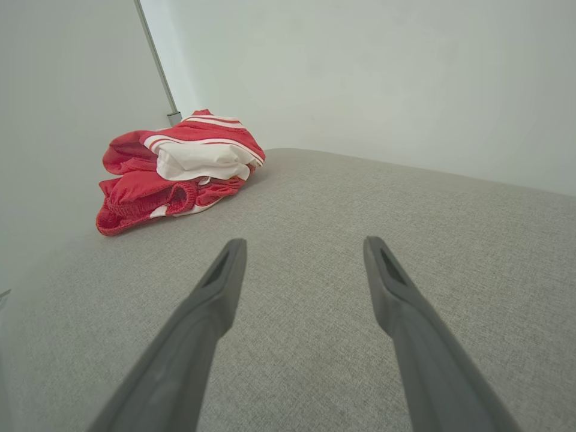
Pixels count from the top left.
Estimate the camera's range to the spot at column 307, row 278.
A: 639 millimetres
B: 380 millimetres
C: 134 millimetres
D: 226 millimetres
D
Estimate the camera's range to the spot at column 408, row 138.
A: 379 millimetres
B: 560 millimetres
C: 256 millimetres
D: 827 millimetres
B
Estimate the camera's range to the spot at column 1, row 43.
A: 1297 millimetres
B: 734 millimetres
C: 235 millimetres
D: 416 millimetres
B
Estimate the camera's range to the spot at column 2, row 219.
A: 790 millimetres
B: 423 millimetres
C: 226 millimetres
A
